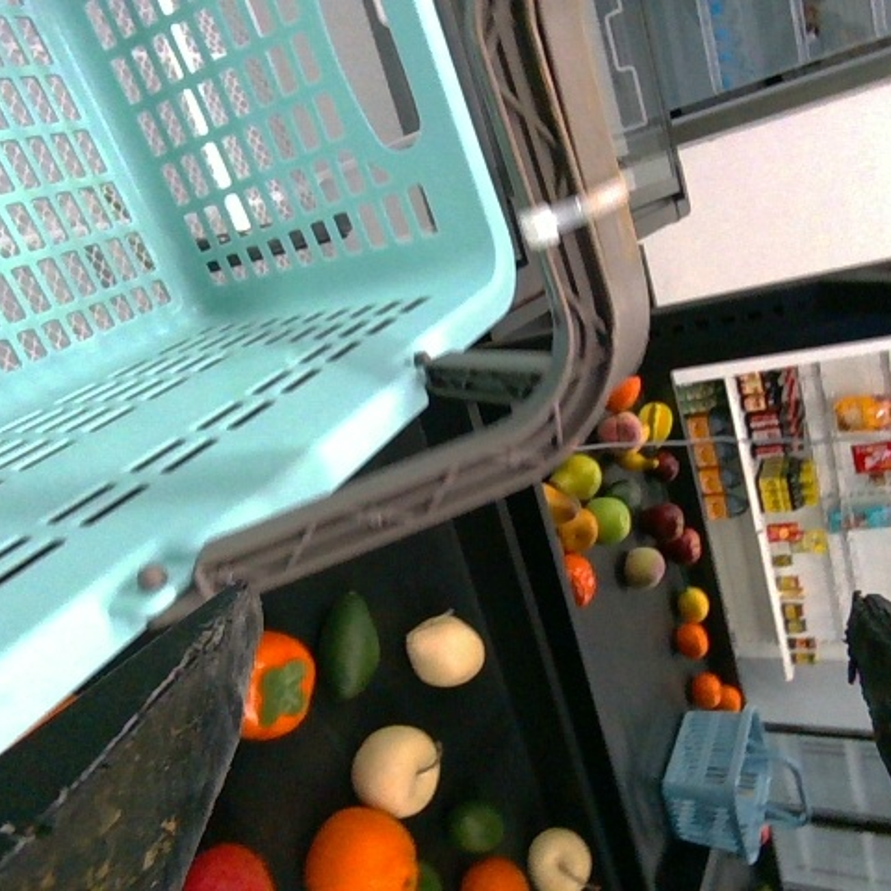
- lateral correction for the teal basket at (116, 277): Left
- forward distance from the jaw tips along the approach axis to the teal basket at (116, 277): 11.7 in
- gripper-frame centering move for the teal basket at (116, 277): Left by 7.8 in and down by 1.6 in
